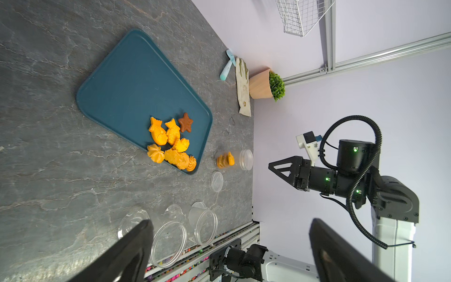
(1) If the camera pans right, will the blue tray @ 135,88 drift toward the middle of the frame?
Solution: No
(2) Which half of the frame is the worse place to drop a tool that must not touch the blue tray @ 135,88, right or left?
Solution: Left
